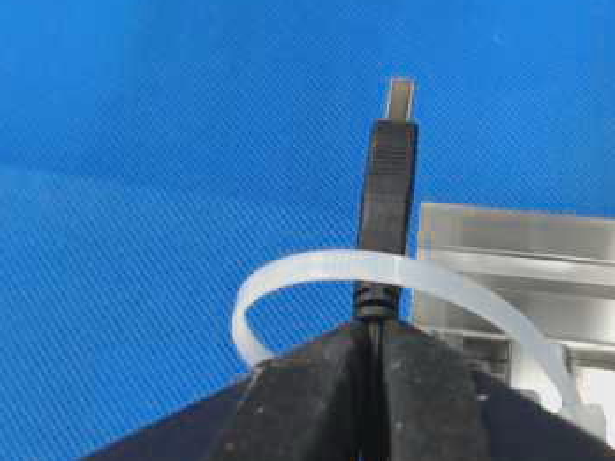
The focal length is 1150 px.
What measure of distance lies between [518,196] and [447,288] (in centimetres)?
9.2

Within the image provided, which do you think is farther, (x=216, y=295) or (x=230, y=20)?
(x=230, y=20)

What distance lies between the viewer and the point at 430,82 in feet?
0.90

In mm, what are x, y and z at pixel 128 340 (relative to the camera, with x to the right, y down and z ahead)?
(-36, 22, 237)

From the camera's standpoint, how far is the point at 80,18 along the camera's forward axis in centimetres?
28.9

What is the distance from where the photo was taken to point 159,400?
9.02 inches

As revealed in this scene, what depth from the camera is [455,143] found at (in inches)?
10.35

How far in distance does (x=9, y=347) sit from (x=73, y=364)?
0.046ft

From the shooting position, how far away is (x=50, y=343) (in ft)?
0.78

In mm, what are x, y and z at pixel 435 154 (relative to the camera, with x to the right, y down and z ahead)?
(29, -17, 261)

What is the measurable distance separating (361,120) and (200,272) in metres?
0.05

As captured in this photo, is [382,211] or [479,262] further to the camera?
[479,262]

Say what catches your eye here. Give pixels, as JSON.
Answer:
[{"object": "wire", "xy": [389, 181]}]

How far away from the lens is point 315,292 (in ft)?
0.79

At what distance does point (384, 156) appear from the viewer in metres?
0.17

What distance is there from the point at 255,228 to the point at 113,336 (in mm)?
38

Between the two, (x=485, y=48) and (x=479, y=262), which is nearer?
(x=479, y=262)

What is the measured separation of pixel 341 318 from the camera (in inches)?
9.33
